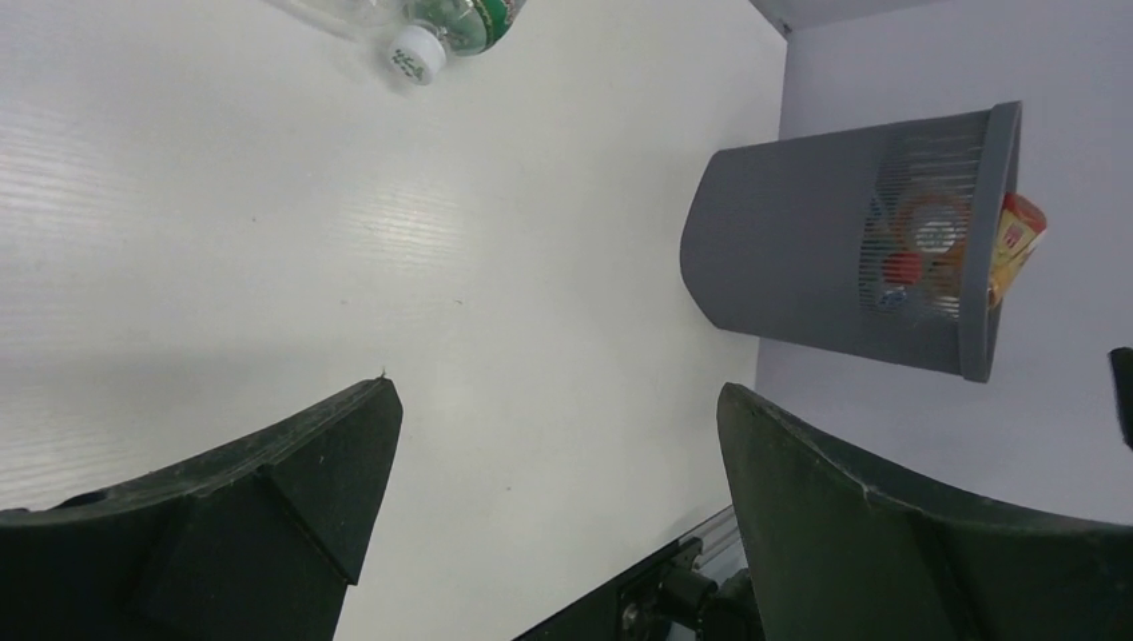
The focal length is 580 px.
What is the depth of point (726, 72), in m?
0.718
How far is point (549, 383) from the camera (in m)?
0.518
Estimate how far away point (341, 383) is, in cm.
36.2
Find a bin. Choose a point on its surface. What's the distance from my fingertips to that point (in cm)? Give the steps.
Where the fingertips would meet: pixel (555, 391), depth ≈ 14.9 cm
Bin: pixel (843, 223), depth ≈ 55.8 cm
Ahead = object depth - fingertip depth = 55.8 - 14.9 = 40.9 cm
Right of the fingertips ≈ 26.5 cm
Down from the fingertips ≈ -11.7 cm
Total distance = √(ahead² + right² + down²) = √(40.9² + 26.5² + (-11.7)²) = 50.1 cm
